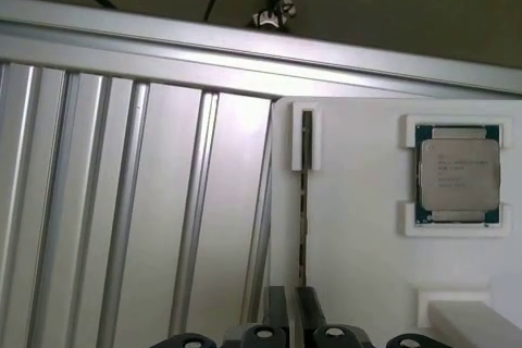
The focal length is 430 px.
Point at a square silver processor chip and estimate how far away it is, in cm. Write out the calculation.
Pixel: (459, 168)
Edge pixels: (420, 175), (499, 175)
Apparent span = 499 - 420 = 79 px
Real span ≈ 4.1 cm
Depth = focal length * real span / apparent span = 430 * 4.1 / 79 = 22.3 cm
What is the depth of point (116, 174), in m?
0.239
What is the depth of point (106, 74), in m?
0.241
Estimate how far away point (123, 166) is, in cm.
24.0
